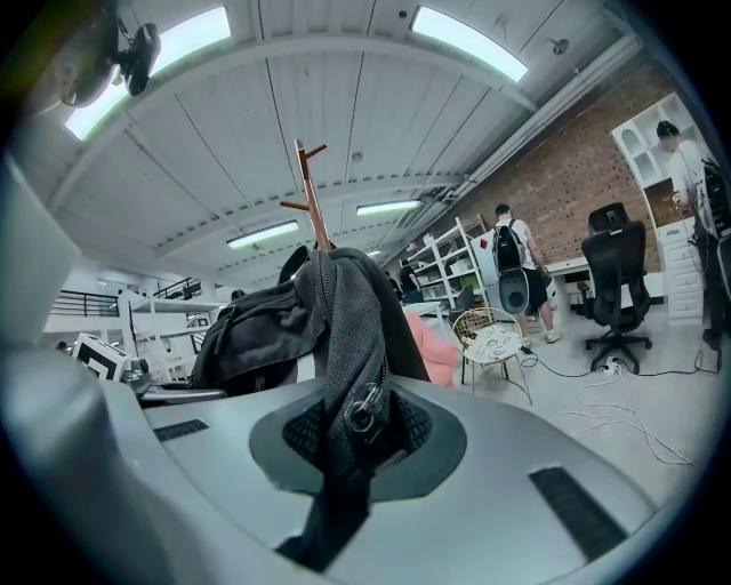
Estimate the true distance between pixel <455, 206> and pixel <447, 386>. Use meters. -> about 3.940 m
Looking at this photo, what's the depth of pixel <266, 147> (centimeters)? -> about 139.7 cm
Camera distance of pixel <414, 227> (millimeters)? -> about 4876 mm
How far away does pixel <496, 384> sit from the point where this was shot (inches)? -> about 50.6 in
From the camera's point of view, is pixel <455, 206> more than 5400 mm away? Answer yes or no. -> no
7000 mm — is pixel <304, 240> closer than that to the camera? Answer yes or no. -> yes
